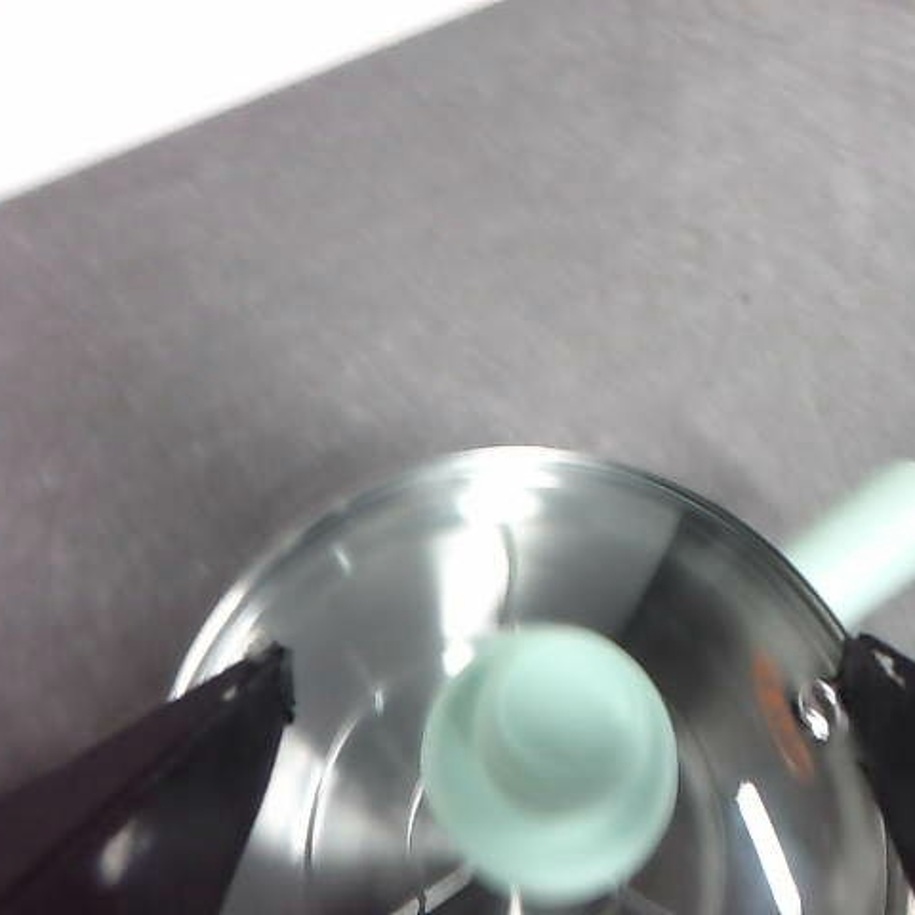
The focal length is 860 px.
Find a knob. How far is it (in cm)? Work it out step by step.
Pixel: (549, 765)
Endpoints: (449, 681), (655, 848)
Size in pixels = sqrt((655 - 449)^2 + (848 - 681)^2) = 265 px
True size ≈ 4.8 cm
Distance from the camera = focal length * true size / size in pixels = 860 * 4.8 / 265 = 15.6 cm
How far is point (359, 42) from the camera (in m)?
0.55
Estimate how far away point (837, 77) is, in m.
0.60
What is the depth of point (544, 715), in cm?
14.8
